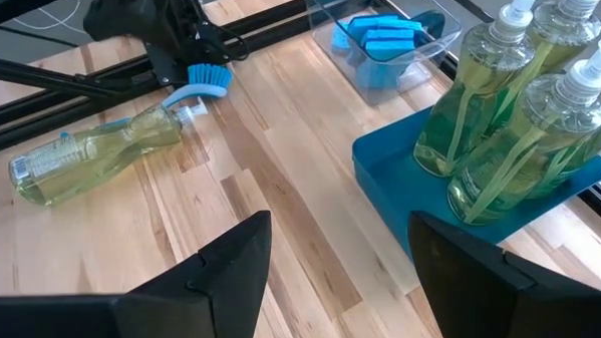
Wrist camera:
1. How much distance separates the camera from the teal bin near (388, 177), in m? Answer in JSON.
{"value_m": 0.447}
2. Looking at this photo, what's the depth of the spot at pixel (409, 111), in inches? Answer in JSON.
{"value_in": 19.8}
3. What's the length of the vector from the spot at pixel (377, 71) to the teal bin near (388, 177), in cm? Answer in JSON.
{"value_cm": 14.7}
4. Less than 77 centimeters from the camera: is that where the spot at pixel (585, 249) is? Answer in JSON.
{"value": true}
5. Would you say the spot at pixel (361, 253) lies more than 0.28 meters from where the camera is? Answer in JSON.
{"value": true}
